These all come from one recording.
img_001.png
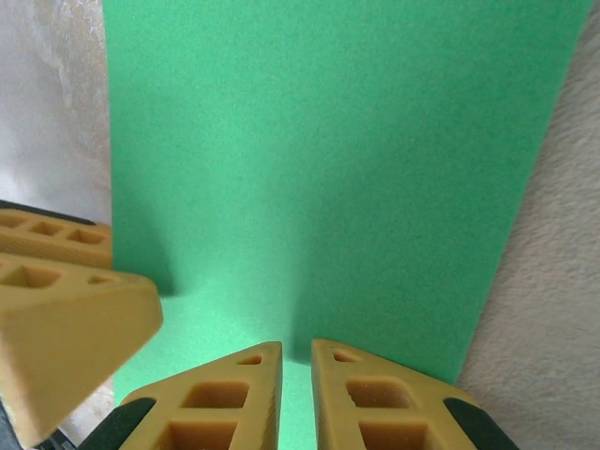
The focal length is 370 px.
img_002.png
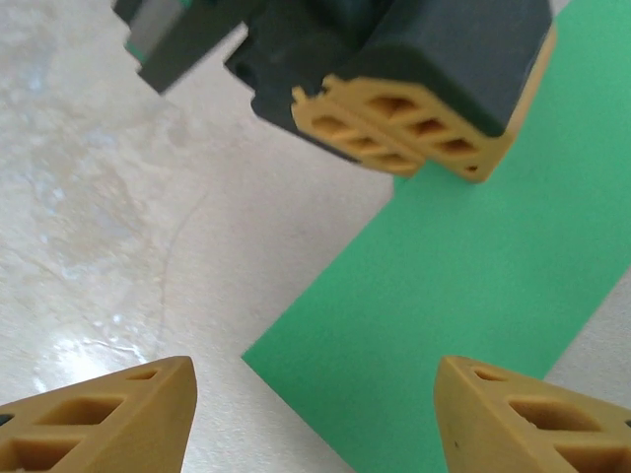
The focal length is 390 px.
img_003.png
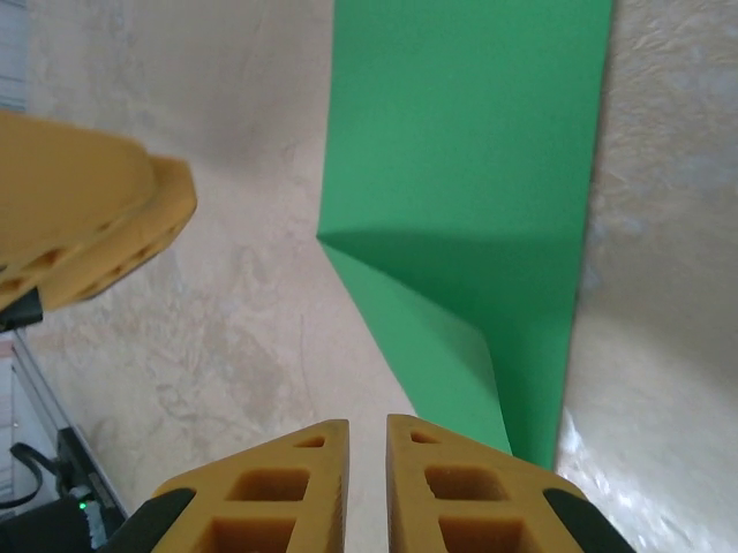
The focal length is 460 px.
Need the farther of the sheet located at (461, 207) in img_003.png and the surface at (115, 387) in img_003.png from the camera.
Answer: The surface at (115, 387) in img_003.png.
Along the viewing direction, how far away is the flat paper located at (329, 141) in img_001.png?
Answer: About 6.6 cm.
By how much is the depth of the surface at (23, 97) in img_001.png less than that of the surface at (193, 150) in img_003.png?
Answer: 10.7 cm.
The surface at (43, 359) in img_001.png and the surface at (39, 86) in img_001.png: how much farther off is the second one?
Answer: About 4.7 cm.
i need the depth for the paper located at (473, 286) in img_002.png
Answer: About 11.2 cm.
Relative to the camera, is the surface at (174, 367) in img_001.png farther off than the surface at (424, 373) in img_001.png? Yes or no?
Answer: Yes.
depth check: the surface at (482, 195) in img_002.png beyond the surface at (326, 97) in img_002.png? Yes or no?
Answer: Yes.
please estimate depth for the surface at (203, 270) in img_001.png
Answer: About 10.3 cm.
